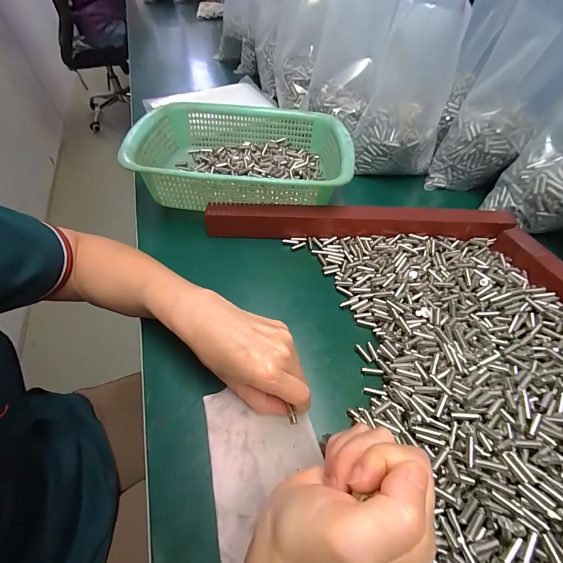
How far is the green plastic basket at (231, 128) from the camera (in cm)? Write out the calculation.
Edge pixels: (117, 157), (354, 157)
True size: about 35.9 cm
Size in the image = 354 - 117 = 237 px
Focal length: about 290 px
Depth = focal length * true size / size in the image = 290 * 35.9 / 237 = 43.9 cm
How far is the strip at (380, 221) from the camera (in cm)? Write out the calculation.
Edge pixels: (206, 221), (517, 223)
True size: about 41.5 cm
Size in the image = sqrt((517 - 206)^2 + (223 - 221)^2) = 311 px
Depth = focal length * true size / size in the image = 290 * 41.5 / 311 = 38.7 cm
